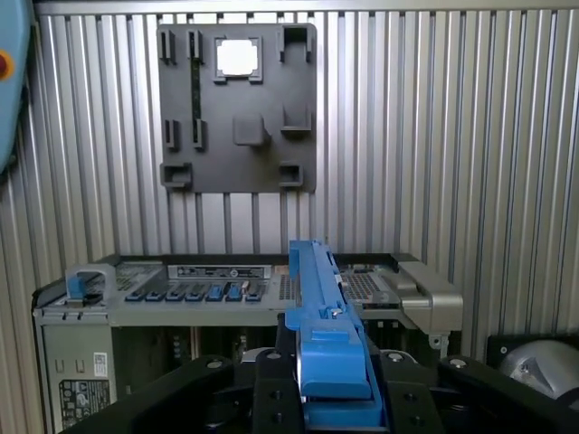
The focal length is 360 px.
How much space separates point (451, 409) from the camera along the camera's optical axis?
10.7 cm

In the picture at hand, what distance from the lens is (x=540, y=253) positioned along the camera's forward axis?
51.2 cm

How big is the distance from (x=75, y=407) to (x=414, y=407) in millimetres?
396

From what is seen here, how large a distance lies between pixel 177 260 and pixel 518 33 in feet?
1.811

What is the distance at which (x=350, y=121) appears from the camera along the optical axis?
48.6 cm

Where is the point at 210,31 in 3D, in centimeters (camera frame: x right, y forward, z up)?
(-10.2, 46.2, 24.8)

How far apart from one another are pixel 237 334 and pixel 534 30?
580 mm

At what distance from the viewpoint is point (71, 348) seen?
34.8 centimetres

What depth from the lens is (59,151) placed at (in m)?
0.480

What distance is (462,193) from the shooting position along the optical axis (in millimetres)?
497

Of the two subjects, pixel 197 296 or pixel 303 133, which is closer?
pixel 197 296

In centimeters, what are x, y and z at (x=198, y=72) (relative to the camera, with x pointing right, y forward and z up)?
(-11.8, 46.5, 19.5)

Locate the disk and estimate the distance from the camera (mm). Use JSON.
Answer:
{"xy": [317, 299], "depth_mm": 149}

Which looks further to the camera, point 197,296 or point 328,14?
point 328,14

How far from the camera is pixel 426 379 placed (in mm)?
108

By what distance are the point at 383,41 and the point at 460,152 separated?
18.3 cm

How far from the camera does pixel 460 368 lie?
0.351 ft

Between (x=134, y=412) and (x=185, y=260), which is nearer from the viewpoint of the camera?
(x=134, y=412)
